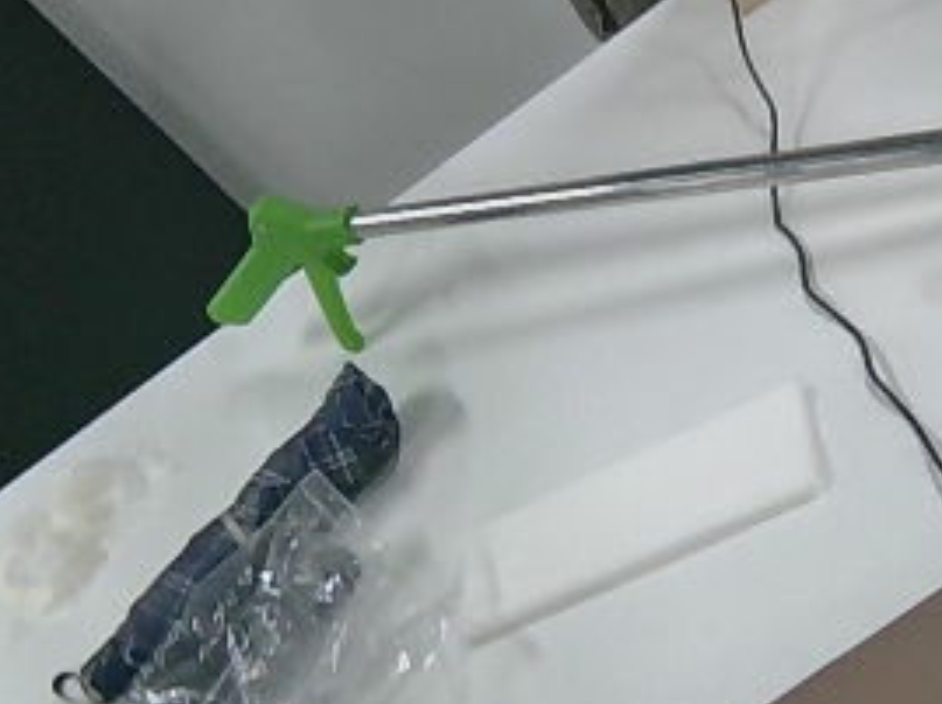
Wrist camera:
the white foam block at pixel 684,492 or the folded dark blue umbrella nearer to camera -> white foam block
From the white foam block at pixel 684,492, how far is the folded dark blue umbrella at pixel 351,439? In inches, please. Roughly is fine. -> 9
